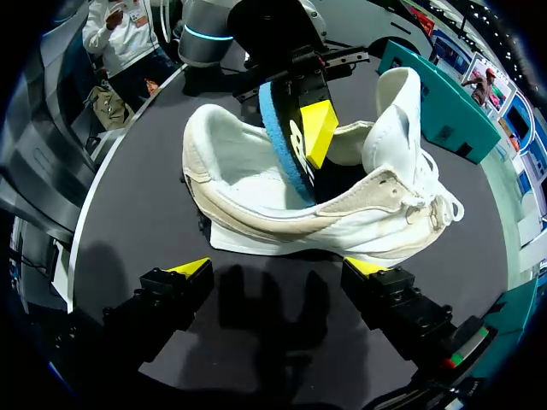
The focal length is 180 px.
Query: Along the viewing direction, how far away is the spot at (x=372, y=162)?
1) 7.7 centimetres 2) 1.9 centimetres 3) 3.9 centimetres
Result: 1
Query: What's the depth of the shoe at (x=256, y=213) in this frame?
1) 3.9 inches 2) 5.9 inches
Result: 1
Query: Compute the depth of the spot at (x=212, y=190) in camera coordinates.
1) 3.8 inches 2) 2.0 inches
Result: 1
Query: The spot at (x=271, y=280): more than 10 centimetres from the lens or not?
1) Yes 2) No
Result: 1
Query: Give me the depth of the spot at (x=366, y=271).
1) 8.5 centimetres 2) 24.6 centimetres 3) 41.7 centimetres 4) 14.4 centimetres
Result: 1
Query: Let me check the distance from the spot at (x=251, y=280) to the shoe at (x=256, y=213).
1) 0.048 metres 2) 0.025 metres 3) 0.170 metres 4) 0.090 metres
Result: 4
